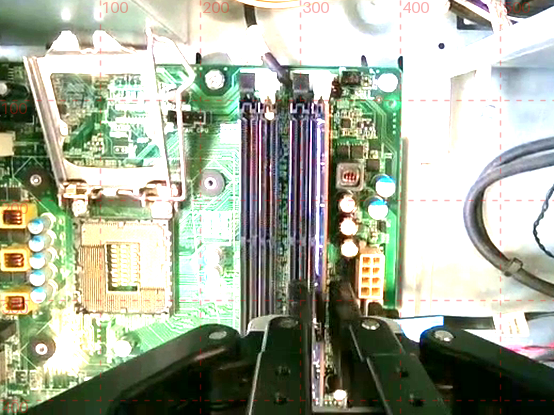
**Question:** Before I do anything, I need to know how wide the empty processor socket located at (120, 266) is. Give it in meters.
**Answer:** 0.040 metres

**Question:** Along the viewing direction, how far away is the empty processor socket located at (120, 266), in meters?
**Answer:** 0.182 metres

